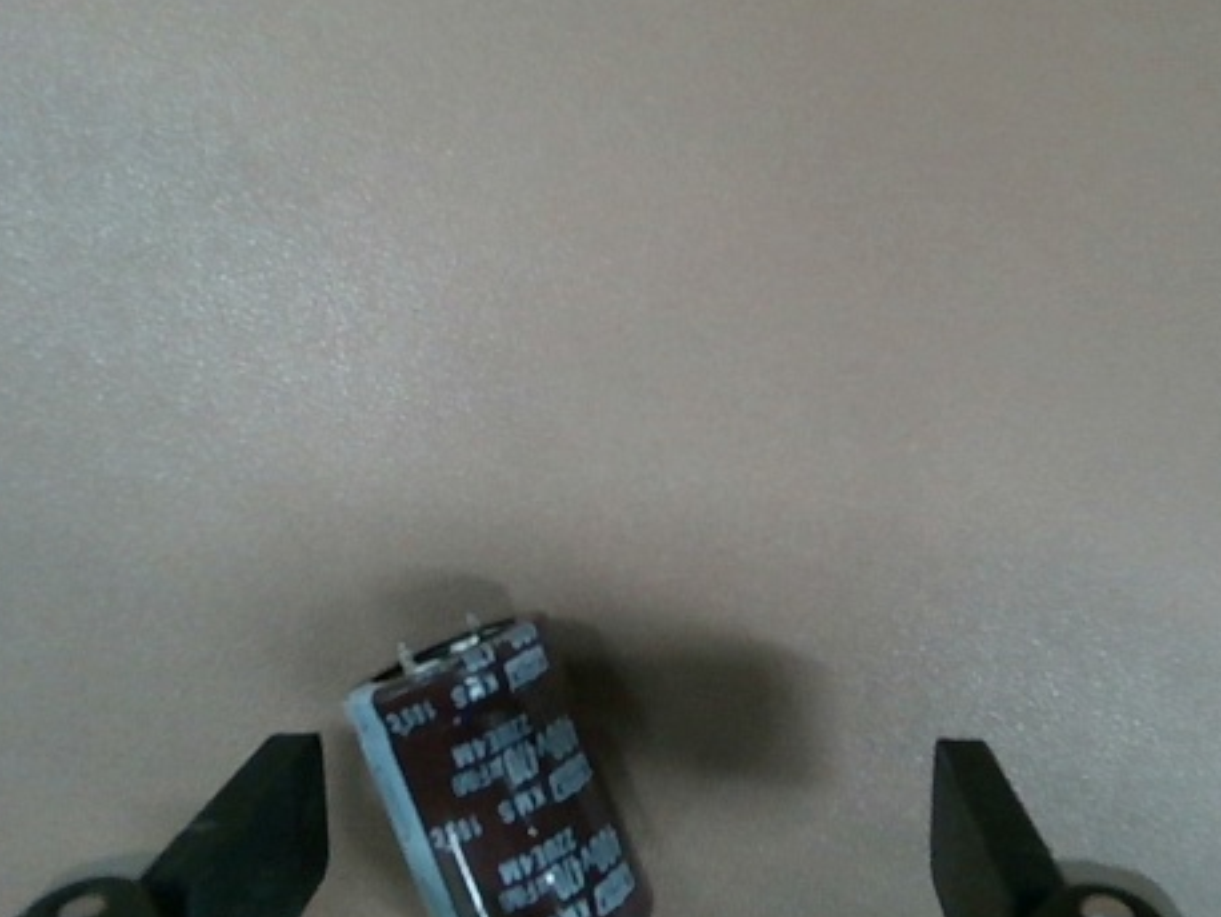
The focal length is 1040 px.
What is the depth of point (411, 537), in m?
0.16
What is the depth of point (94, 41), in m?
0.16
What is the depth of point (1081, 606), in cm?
17.7
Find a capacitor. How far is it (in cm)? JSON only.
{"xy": [505, 809], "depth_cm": 13.6}
